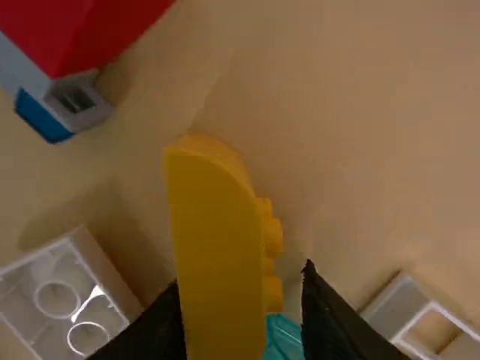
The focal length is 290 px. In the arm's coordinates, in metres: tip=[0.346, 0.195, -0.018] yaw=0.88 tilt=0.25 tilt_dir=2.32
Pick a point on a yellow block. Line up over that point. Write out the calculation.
Yellow block: at (213, 247)
Where the gripper would land: (247, 289)
Error right in the picture ≈ -0.008 m
Error up in the picture ≈ 0.026 m
Picture right, in the arm's axes = (cos(yaw), sin(yaw)) = (cos(0.88), sin(0.88)) = (0.637, 0.771)
Picture up, in the arm's axes = (-sin(yaw), cos(yaw)) = (-0.771, 0.637)
Move = error right × picture right + error up × picture up = -0.008 × (0.637, 0.771) + 0.026 × (-0.771, 0.637) = (-0.025, 0.010) m
Goal = tip + move = (0.346, 0.195) + (-0.025, 0.010) = (0.321, 0.205) m
Length of the move = √((-0.025)² + 0.010²) = 0.027 m
Lined up already (within 0.02 m)? 0.027 ≥ 0.02, so no
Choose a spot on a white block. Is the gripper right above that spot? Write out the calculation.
White block: at (109, 271)
Where the gripper would land: (247, 289)
Error right in the picture ≈ -0.043 m
Error up in the picture ≈ 0.008 m
Picture right, in the arm's axes = (cos(yaw), sin(yaw)) = (cos(0.88), sin(0.88)) = (0.637, 0.771)
Picture up, in the arm's axes = (-sin(yaw), cos(yaw)) = (-0.771, 0.637)
Move = error right × picture right + error up × picture up = -0.043 × (0.637, 0.771) + 0.008 × (-0.771, 0.637) = (-0.034, -0.028) m
Goal = tip + move = (0.346, 0.195) + (-0.034, -0.028) = (0.312, 0.167) m
Length of the move = √((-0.034)² + (-0.028)²) = 0.044 m
Lined up (within 0.02 m)? 0.044 ≥ 0.02, so no
